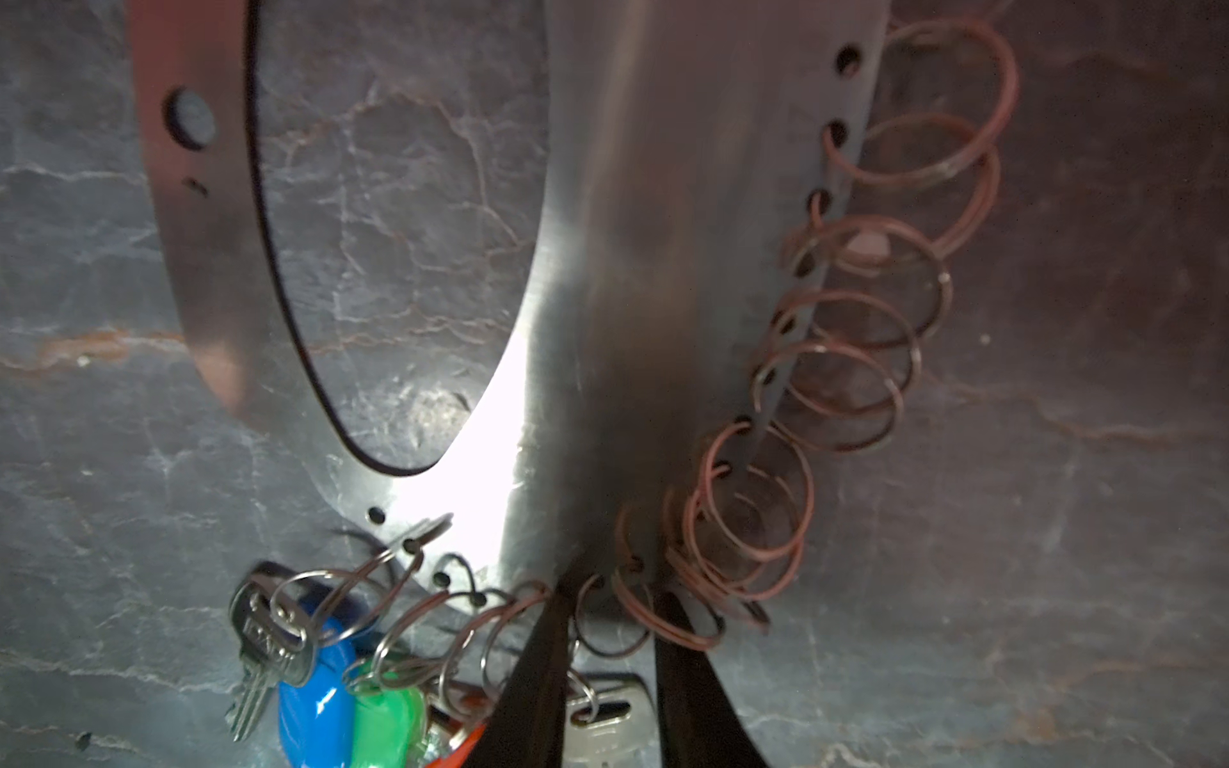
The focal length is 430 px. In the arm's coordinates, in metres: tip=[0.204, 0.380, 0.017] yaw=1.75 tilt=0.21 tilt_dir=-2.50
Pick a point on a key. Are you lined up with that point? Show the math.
Key: at (603, 742)
Going straight down, the gripper lands at: (603, 608)
Offset right in the image ≈ 0.000 m
Offset up in the image ≈ -0.041 m
Image right, in the arm's axes = (cos(yaw), sin(yaw)) = (cos(1.75), sin(1.75)) = (-0.178, 0.984)
Image up, in the arm's axes = (-sin(yaw), cos(yaw)) = (-0.984, -0.178)
Move = offset right * image right + offset up * image up = 0.000 * (-0.178, 0.984) + (-0.041) * (-0.984, -0.178) = (0.040, 0.007) m
Target = tip + move = (0.204, 0.380) + (0.040, 0.007) = (0.244, 0.387) m
Length of the move = sqrt(0.040^2 + 0.007^2) = 0.041 m
Lined up (within 0.02 m)? 0.041 >= 0.02, so no
